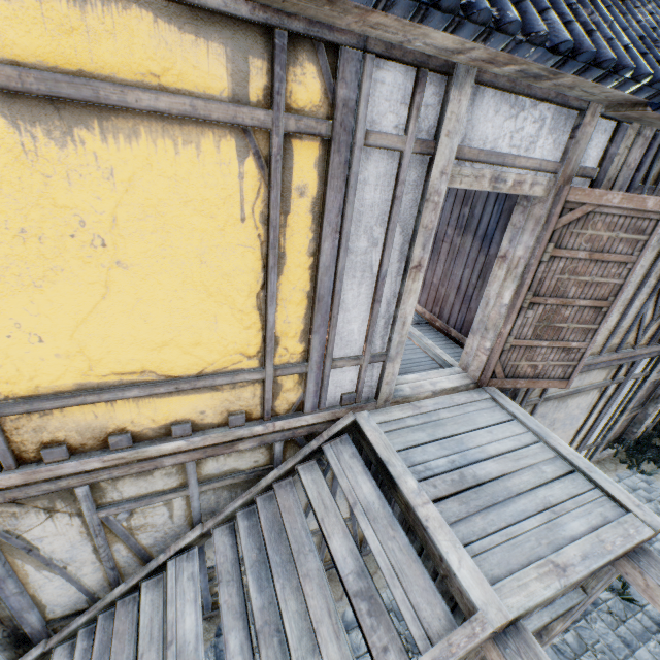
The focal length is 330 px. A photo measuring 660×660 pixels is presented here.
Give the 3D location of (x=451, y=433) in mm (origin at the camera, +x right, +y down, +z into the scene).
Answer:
(1169, 1000, 3184)

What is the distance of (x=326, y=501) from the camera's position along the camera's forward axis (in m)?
2.83

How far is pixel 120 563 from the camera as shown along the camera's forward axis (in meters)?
3.12

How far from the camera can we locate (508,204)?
4.08 m

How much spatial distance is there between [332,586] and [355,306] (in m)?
4.18

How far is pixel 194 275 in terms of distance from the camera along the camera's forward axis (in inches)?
84.9

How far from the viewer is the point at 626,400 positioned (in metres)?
6.30

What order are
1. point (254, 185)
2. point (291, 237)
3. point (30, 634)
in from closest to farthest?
point (254, 185) < point (291, 237) < point (30, 634)

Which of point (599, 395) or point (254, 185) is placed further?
point (599, 395)

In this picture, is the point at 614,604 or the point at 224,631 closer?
the point at 224,631

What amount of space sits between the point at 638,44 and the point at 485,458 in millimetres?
3146

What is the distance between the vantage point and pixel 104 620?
303 cm

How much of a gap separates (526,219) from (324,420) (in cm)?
276

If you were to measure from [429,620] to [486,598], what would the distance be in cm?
37

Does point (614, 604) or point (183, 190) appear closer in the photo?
point (183, 190)

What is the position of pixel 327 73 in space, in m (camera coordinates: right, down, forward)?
(-0.01, -1.48, 1.90)

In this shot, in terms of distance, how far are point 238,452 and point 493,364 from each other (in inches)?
113

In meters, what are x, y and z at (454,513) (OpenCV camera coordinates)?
(0.92, 1.36, 2.45)

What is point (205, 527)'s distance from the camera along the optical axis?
3.14 metres

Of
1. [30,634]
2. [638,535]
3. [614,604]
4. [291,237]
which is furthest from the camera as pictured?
[614,604]

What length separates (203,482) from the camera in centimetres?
302

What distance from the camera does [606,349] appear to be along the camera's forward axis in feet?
15.9

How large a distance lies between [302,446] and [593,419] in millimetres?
5900
